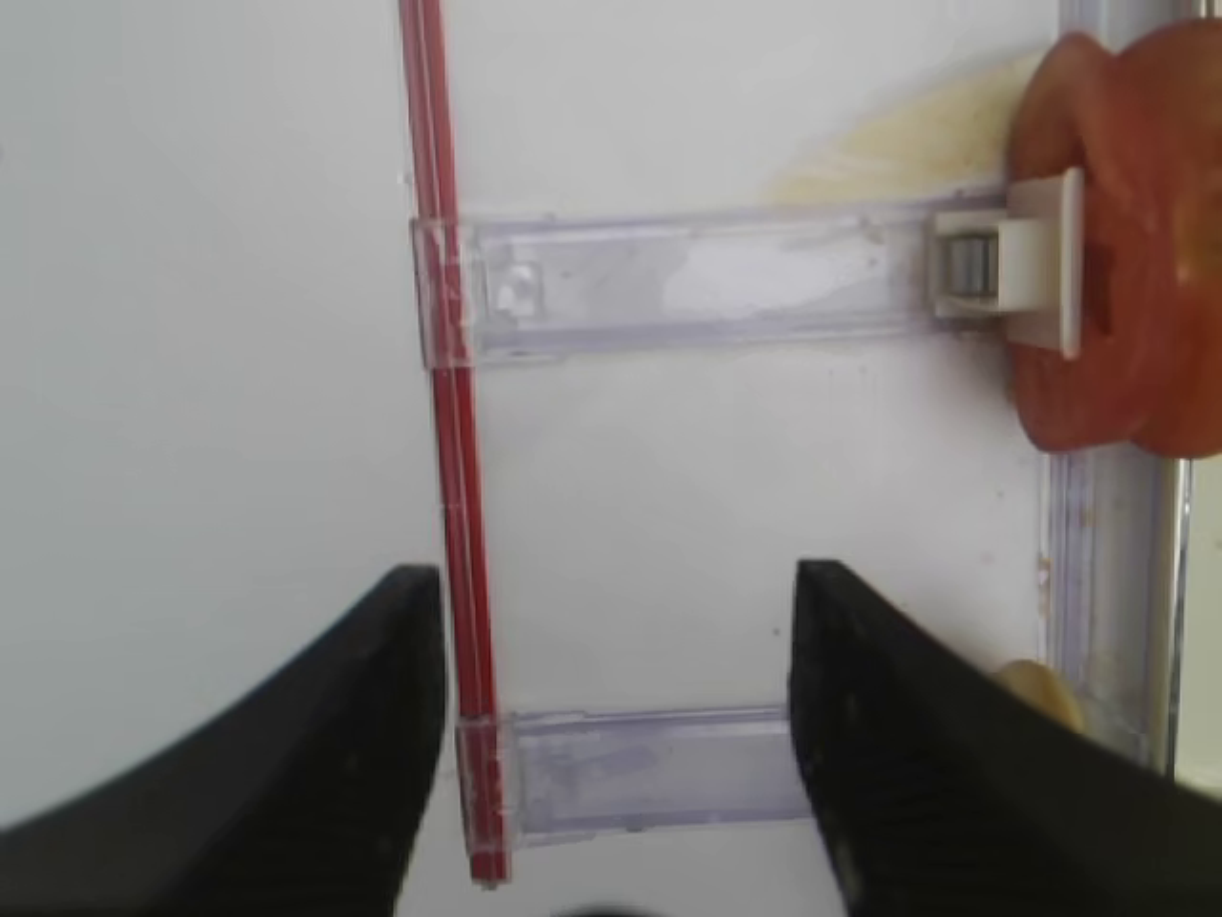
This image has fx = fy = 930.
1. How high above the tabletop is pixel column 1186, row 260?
About 5.4 cm
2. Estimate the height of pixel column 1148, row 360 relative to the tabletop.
About 6.1 cm
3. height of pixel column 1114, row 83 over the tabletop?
About 4.9 cm
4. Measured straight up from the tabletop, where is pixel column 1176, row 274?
About 5.7 cm
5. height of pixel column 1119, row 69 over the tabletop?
About 4.4 cm
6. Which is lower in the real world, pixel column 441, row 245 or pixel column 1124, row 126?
Pixel column 441, row 245
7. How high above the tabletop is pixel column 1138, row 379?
About 6.0 cm
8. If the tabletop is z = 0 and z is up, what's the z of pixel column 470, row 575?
About 0.0 cm
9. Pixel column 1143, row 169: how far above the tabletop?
About 5.7 cm
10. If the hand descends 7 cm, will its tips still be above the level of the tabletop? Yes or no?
Yes
